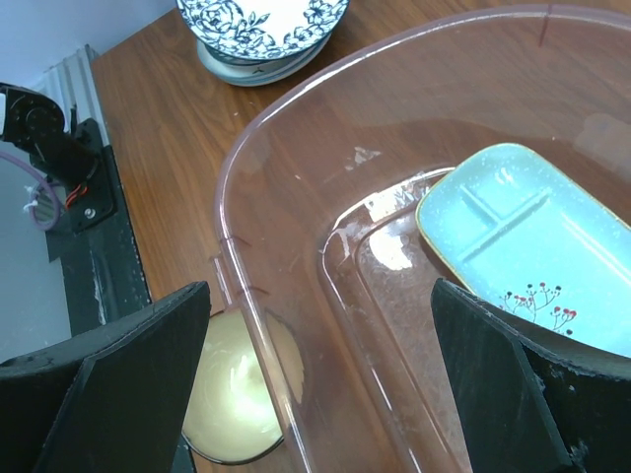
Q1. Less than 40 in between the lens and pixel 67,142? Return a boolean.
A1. true

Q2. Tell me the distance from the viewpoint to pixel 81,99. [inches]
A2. 25.6 in

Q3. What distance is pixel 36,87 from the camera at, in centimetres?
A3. 70.1 cm

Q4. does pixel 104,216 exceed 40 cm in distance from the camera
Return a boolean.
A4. true

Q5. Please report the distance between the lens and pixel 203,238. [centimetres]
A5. 47.8 cm

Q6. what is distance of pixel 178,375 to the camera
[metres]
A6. 0.117 m

